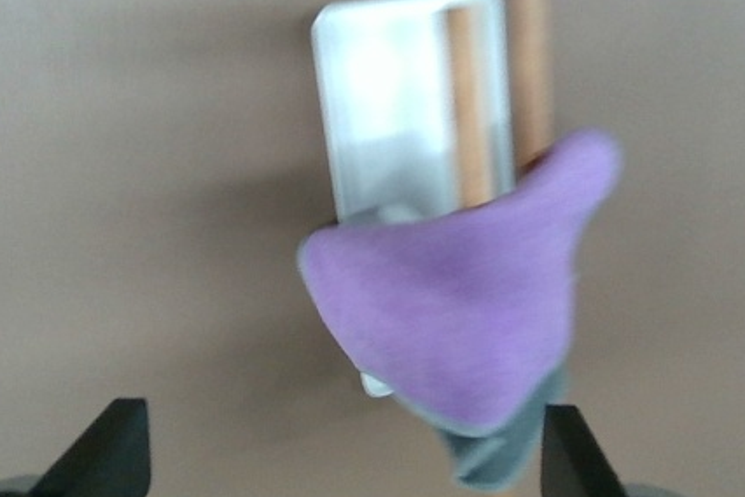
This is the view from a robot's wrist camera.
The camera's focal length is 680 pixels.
Q1. Give the fingertip-relative position of the rack @ (387, 95), gripper frame.
A1. It needs 0.007 meters right, 0.095 meters up and 0.226 meters forward.

Q2. Tell me how to nudge the arm so it's aiming right at the towel @ (457, 305).
A2. Shift 0.038 meters right and 0.000 meters up.

Q3. Ignoring left-right and up-down, how far ahead of the fingers along the approach axis is the towel @ (457, 305)?
A3. It's 0.128 meters.

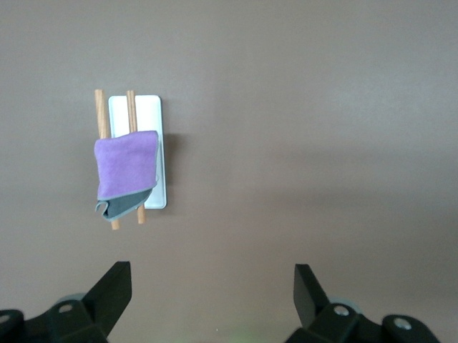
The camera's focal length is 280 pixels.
Q4. Give the fingertip-relative position of the towel @ (127, 164), gripper frame.
A4. It needs 0.165 meters left, 0.052 meters up and 0.304 meters forward.

